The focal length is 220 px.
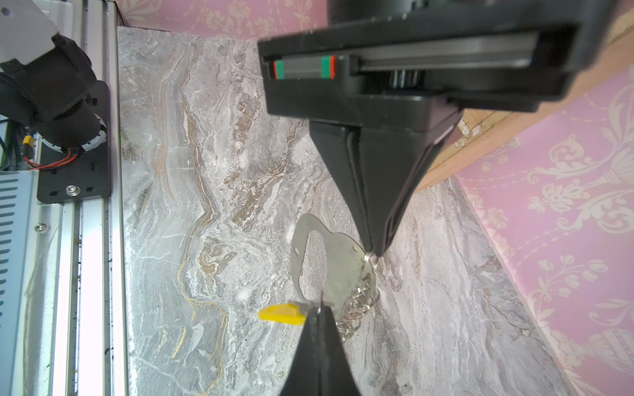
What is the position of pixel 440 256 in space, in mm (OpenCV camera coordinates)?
(259, 128, 475)

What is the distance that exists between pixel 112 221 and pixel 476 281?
2.178 feet

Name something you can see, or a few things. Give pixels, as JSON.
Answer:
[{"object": "keys", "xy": [281, 313]}]

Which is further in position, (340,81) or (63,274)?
(63,274)

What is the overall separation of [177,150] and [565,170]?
72.6cm

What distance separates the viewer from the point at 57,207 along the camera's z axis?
0.291 meters

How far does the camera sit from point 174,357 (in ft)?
0.889

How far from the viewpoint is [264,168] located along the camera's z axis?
418mm

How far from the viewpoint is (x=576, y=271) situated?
0.443 metres

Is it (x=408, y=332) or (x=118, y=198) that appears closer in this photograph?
(x=118, y=198)

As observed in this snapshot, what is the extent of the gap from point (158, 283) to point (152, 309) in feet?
0.094

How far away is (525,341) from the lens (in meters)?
0.460

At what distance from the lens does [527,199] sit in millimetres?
496

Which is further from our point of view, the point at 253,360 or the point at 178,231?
the point at 178,231

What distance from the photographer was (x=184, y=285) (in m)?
0.303

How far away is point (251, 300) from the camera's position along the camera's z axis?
0.323 m

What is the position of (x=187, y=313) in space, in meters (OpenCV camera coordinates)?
(-0.173, 0.149, 0.292)

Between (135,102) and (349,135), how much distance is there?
18.31 inches
